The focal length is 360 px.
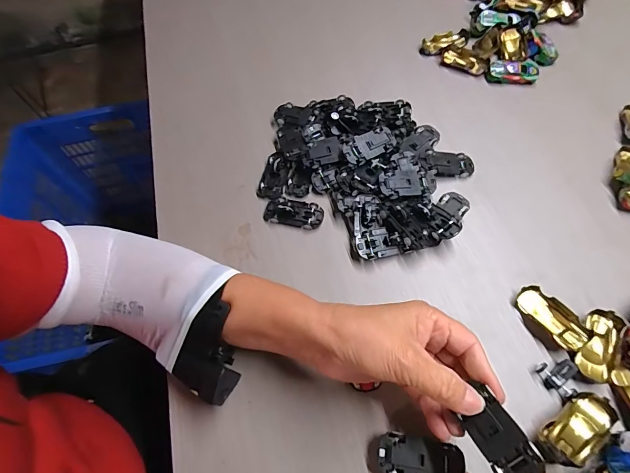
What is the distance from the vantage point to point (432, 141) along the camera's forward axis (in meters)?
0.43

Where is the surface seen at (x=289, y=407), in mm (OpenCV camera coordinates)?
(-23, 149, 314)

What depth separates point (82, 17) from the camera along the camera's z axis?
5.515 feet

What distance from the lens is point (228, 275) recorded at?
1.005 feet

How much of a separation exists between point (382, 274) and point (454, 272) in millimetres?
73

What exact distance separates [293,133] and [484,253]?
265mm

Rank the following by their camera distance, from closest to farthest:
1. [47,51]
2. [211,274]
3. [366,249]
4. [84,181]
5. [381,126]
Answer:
[211,274] < [366,249] < [381,126] < [84,181] < [47,51]

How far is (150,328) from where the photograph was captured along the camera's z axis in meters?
0.31

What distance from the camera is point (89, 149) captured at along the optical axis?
108.4 centimetres

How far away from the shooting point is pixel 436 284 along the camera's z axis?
36.1 centimetres

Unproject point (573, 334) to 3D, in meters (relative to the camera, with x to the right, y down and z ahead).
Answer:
(0.232, 0.087, 0.323)

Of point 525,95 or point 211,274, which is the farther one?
point 525,95

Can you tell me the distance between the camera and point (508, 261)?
370 mm

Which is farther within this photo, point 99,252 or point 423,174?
point 423,174

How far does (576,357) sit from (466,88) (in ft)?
1.17

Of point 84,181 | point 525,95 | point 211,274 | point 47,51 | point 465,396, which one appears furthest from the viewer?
point 47,51

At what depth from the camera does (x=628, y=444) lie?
26.5cm

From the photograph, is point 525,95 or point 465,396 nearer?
point 465,396

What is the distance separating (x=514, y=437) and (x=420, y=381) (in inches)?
2.70

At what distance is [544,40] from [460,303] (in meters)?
0.41

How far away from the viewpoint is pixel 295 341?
0.886ft

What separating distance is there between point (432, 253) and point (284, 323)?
0.19 metres

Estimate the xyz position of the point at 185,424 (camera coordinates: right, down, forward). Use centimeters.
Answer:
(-11.1, 16.1, 30.8)
